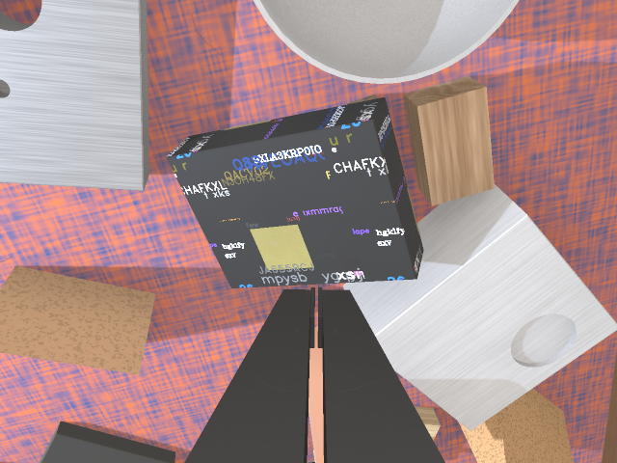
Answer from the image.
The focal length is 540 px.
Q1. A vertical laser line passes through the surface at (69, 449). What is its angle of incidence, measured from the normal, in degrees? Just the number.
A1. 0

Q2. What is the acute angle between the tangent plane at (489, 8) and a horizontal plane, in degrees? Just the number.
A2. 80

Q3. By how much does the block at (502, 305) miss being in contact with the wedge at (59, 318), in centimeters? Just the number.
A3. 10

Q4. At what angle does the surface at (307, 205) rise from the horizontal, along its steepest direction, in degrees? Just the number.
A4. 26

